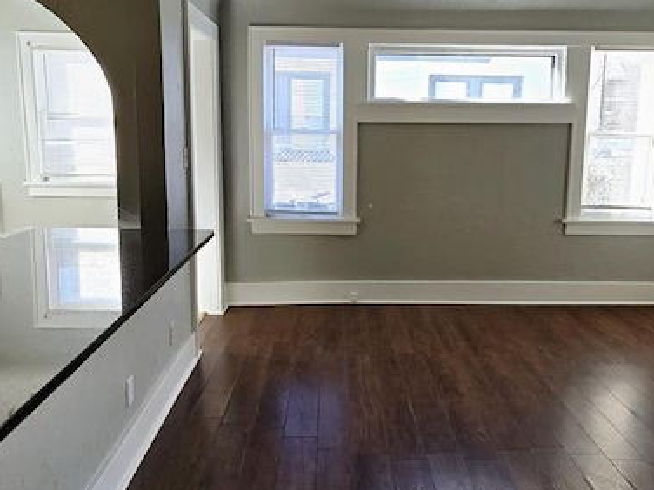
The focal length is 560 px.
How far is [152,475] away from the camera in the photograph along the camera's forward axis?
2388 mm

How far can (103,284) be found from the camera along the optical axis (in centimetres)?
197

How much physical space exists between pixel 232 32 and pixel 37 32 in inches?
82.6

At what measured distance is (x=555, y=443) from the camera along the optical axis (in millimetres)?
2563

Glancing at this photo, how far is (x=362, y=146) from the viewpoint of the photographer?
4.37m

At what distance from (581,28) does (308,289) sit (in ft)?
9.64

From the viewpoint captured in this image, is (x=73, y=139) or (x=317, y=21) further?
(x=73, y=139)

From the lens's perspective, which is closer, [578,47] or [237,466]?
[237,466]

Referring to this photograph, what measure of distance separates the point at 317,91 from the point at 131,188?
196cm

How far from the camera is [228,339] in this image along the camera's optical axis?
12.7ft

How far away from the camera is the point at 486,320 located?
4.21 metres

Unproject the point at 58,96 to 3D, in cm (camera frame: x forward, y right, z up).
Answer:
(527, -246, 138)

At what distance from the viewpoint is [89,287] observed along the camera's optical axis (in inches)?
75.5

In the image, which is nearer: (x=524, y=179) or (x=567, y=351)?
(x=567, y=351)

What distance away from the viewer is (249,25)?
13.7 feet

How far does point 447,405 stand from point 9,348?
214 cm

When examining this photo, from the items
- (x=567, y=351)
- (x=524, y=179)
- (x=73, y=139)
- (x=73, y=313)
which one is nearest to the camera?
(x=73, y=313)

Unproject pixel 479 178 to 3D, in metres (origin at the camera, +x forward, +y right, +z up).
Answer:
(4.41, 1.22, 0.54)

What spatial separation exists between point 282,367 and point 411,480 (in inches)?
50.4

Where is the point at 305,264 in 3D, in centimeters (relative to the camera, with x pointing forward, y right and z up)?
(457, -17, -15)

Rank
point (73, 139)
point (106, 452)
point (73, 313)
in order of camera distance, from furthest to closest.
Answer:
point (73, 139) > point (106, 452) > point (73, 313)

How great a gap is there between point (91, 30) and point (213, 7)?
1418 mm

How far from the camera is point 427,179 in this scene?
4.41m
